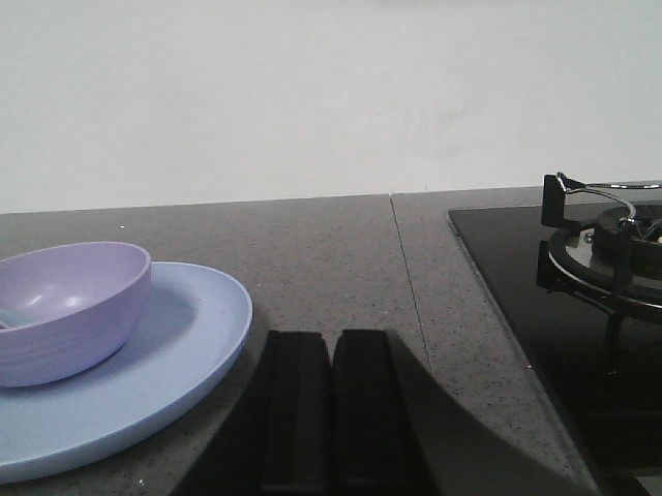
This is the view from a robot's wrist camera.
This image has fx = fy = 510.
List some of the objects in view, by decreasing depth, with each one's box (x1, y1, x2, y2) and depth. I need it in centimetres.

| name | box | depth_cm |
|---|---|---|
| purple bowl | [0, 242, 151, 386] | 37.8 |
| light blue plate | [0, 262, 252, 484] | 37.0 |

